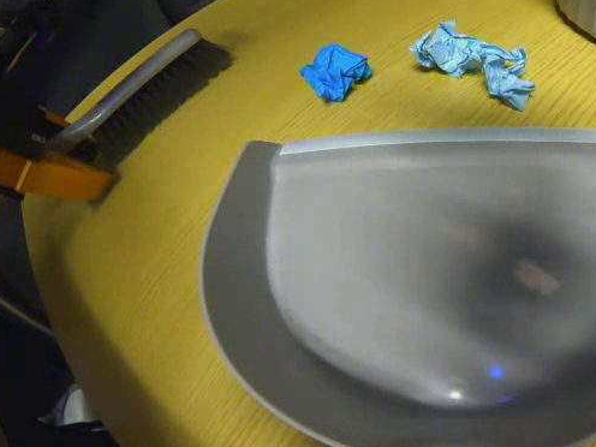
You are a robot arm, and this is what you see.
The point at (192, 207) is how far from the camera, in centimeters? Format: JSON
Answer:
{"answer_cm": 24.9}
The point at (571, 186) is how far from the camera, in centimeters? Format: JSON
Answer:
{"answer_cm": 13.1}
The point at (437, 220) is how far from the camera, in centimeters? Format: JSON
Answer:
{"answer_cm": 15.2}
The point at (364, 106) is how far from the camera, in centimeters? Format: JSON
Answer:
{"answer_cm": 22.9}
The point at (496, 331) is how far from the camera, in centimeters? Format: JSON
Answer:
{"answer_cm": 12.4}
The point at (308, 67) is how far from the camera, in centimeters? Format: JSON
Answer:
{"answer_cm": 24.9}
